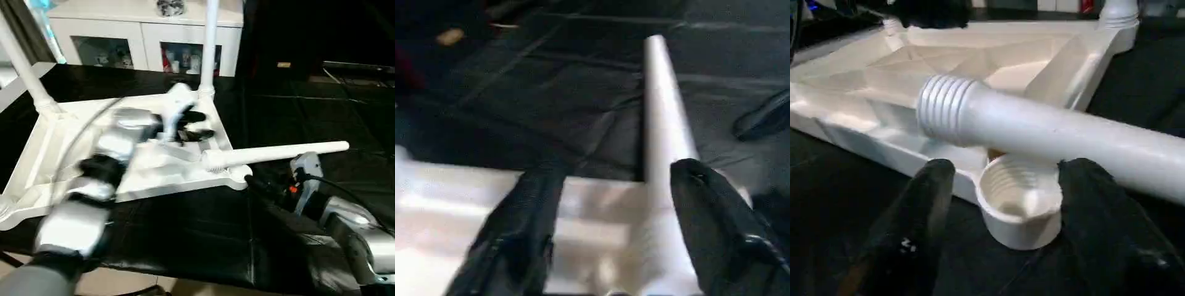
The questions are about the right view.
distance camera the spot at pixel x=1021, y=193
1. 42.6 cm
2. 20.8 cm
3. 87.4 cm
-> 2
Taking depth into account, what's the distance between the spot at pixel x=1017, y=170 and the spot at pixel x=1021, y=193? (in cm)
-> 2.1 cm
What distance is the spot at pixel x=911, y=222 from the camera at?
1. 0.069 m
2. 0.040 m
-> 1
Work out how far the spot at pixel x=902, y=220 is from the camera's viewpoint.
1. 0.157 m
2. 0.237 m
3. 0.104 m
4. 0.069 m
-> 4
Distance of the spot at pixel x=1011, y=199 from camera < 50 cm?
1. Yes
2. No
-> 1
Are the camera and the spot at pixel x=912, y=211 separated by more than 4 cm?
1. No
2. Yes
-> 2
